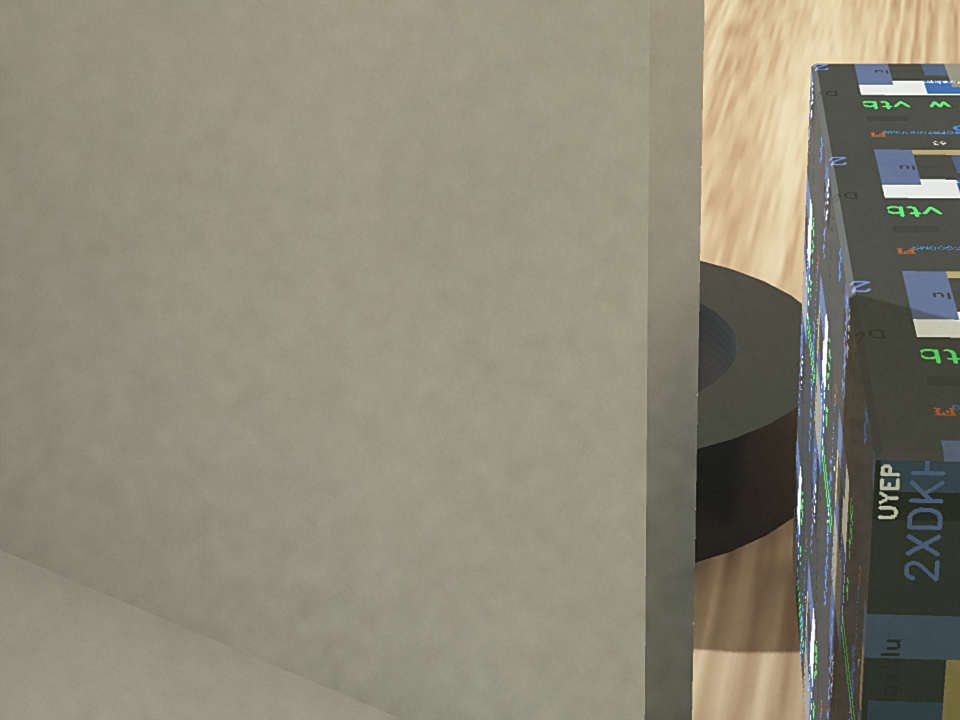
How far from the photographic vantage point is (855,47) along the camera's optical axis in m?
0.736

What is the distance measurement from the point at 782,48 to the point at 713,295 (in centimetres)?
28.8

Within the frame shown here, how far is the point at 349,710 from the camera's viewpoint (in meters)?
0.343

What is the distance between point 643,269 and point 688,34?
0.031 m

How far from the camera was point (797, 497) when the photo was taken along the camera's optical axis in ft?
1.297

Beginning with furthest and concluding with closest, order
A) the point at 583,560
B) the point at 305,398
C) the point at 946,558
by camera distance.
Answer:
1. the point at 305,398
2. the point at 583,560
3. the point at 946,558

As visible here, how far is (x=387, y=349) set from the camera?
12.38 inches

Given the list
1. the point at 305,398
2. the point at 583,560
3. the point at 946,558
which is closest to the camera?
the point at 946,558

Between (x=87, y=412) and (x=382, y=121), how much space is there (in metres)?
0.093

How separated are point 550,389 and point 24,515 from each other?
0.425 feet

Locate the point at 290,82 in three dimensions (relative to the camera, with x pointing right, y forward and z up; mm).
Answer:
(-27, 309, 40)

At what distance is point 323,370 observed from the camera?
12.78 inches

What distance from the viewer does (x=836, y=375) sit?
29.6 centimetres

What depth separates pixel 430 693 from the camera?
1.096 feet

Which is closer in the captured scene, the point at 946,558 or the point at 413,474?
the point at 946,558

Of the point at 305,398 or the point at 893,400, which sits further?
the point at 305,398

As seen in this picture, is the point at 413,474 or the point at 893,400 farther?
the point at 413,474

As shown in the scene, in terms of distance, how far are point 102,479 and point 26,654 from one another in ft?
0.104

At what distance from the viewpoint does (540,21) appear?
277mm

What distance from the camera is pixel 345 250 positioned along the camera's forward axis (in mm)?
313

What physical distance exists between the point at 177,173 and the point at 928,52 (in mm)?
450

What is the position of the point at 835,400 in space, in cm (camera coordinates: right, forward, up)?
(4.9, 29.7, -0.6)

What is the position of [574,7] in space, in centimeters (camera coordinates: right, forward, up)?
(1.2, 27.3, 4.5)
